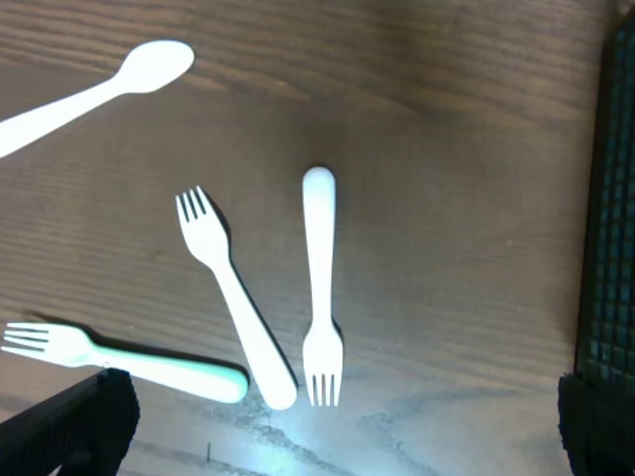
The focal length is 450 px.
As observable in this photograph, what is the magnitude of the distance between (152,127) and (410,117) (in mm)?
180

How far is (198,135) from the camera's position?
319 millimetres

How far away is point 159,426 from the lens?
306 millimetres

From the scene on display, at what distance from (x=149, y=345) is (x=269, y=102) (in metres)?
0.186

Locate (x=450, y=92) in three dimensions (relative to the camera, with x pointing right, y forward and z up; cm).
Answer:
(9.4, 31.4, 10.3)

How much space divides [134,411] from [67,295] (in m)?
0.247

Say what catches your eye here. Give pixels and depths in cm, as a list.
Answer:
- white spoon (88,95): 32.3 cm

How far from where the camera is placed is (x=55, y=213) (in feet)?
1.046

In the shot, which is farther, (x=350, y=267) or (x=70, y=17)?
(x=70, y=17)

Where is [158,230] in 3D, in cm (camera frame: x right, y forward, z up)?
(-10.9, 31.5, 0.5)

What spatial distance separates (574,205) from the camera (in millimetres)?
305

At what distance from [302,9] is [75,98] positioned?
17.2 centimetres

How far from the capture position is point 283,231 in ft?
1.022

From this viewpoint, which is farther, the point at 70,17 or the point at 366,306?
the point at 70,17

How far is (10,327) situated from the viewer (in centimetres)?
31.3

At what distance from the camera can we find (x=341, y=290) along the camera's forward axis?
307mm

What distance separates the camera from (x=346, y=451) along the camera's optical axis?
0.300 meters
